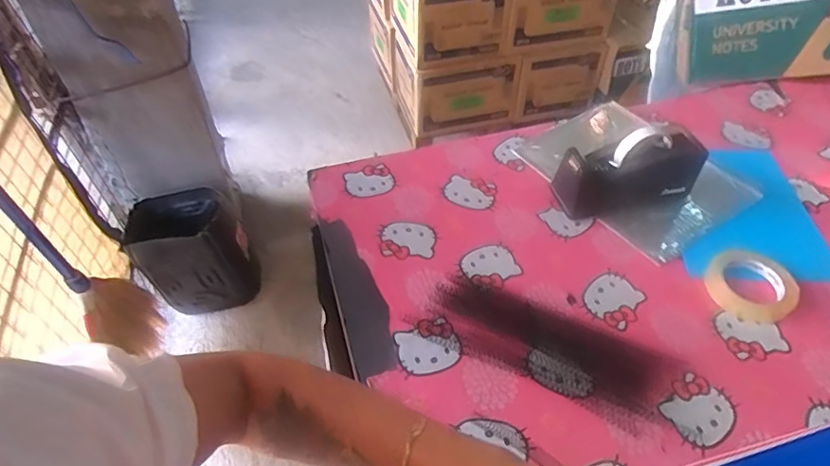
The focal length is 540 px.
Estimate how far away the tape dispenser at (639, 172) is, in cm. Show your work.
Endpoints: (551, 188), (707, 150)
Physical size ≈ 23.3 cm
Size in the image = √((707 − 551)² + (188 − 150)²) = 161 px
Depth = focal length × physical size / size in the image = 540 × 23.3 / 161 = 78.1 cm
